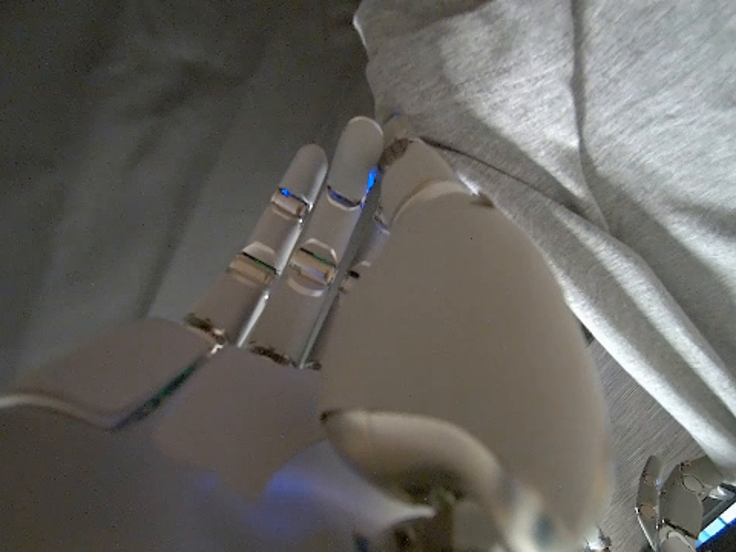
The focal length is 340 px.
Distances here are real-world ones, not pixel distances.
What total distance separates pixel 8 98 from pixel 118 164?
8.8 cm

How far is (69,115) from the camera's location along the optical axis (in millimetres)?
307

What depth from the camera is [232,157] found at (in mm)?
372

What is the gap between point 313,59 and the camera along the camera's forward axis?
0.366m

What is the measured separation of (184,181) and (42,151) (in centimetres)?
12.1

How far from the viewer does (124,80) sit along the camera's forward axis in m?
0.312

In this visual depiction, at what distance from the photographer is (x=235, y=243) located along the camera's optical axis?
1.344 feet

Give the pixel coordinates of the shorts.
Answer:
(666, 170)

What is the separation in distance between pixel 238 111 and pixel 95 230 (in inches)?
7.58

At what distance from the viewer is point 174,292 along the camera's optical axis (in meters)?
0.406

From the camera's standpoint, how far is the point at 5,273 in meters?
0.334

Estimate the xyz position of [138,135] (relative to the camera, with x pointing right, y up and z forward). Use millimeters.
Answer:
(-230, 130, 333)

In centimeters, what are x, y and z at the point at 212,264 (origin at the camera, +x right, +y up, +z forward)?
(-19.3, 1.3, 41.0)

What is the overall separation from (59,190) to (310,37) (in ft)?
0.956

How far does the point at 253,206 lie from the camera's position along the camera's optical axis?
0.401 metres
